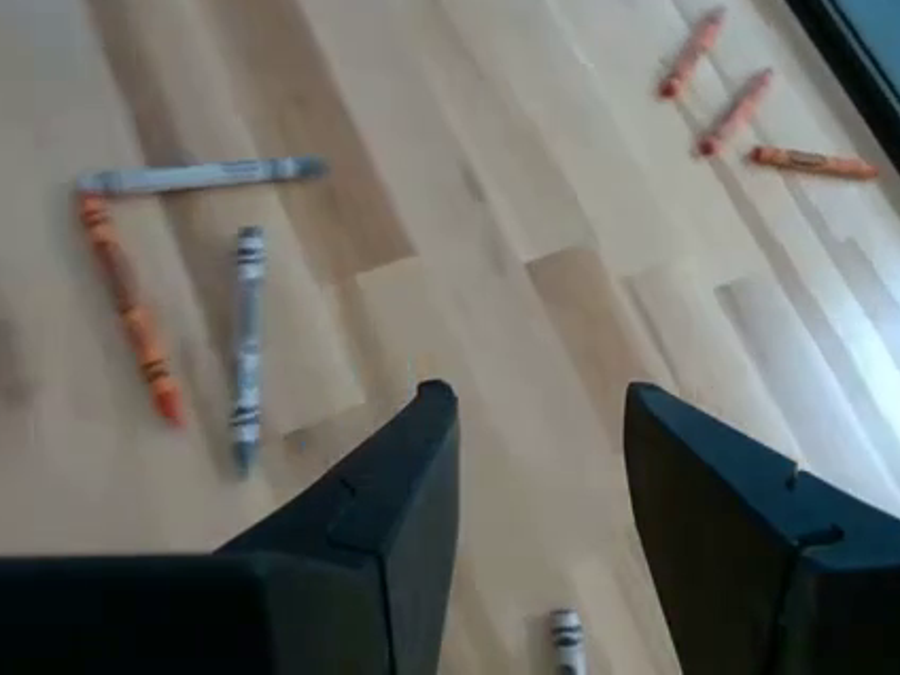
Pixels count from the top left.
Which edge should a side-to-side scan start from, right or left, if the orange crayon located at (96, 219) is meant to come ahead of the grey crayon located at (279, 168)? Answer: Left
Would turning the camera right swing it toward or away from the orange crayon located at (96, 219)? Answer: Away from
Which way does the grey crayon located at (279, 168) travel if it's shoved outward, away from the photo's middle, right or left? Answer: Left
